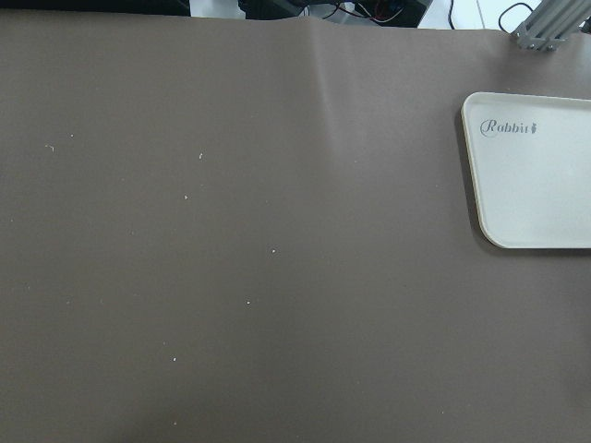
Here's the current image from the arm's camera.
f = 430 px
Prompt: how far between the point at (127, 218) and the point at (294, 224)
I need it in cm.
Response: I'd say 18.6 cm.

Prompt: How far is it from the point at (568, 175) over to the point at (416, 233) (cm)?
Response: Around 24.4 cm, point to point.

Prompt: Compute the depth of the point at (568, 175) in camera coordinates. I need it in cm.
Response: The camera is 58.5 cm from the point at (568, 175).

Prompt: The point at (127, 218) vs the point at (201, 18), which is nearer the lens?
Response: Going with the point at (127, 218).

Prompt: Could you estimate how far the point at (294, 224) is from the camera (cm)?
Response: 50.5 cm or so.

